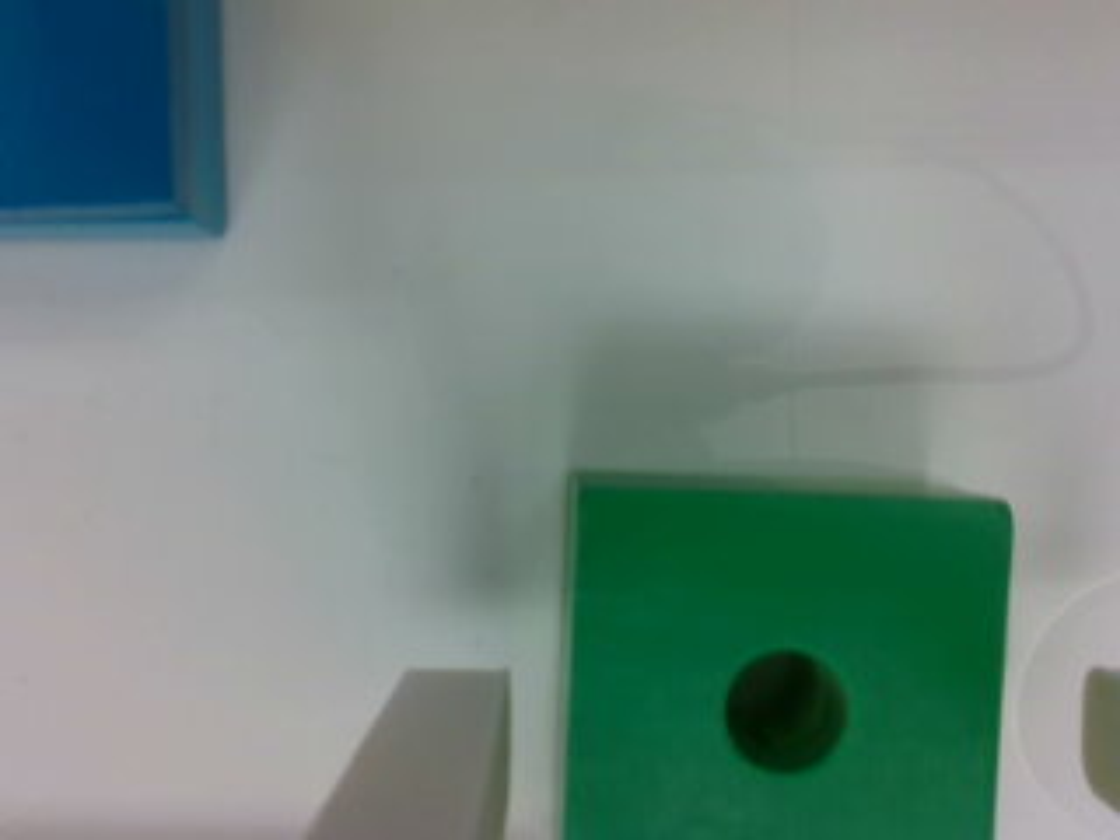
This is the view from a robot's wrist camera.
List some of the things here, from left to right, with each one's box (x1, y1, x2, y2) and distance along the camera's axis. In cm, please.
1. blue block: [0, 0, 228, 238]; 14.1 cm
2. green block with hole: [564, 476, 1012, 840]; 14.5 cm

